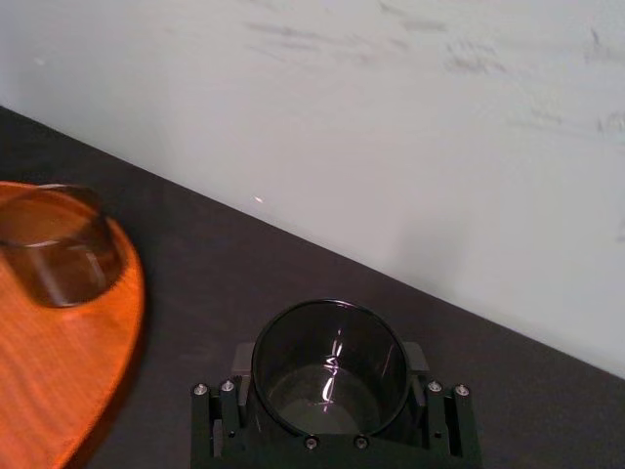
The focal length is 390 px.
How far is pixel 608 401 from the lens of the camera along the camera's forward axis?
0.266m

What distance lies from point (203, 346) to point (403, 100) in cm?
21.8

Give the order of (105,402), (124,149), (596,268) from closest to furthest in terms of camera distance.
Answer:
(105,402)
(596,268)
(124,149)

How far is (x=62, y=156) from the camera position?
17.38 inches

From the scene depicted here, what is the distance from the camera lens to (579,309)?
282 millimetres

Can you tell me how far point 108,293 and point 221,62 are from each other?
0.204 meters

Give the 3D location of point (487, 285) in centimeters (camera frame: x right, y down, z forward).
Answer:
(13.9, 3.6, 30.9)

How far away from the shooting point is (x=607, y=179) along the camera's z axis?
0.753 feet

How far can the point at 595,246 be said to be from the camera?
0.254 m

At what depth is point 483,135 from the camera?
0.249 meters

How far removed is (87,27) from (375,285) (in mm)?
364

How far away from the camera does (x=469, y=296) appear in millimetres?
323

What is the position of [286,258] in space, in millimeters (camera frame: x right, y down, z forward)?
(-25, 16, 346)

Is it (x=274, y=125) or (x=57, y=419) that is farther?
(x=274, y=125)

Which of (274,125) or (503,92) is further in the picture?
(274,125)

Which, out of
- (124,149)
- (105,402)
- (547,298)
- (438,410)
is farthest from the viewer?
(124,149)

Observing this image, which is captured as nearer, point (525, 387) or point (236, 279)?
point (525, 387)

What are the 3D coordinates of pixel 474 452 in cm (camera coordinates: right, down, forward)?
(5.6, 7.5, 13.4)

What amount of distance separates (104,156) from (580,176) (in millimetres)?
470

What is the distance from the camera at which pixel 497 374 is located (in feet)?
0.898

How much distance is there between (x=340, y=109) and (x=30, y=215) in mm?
234

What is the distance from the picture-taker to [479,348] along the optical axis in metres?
0.290

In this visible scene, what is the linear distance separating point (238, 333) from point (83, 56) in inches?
13.05
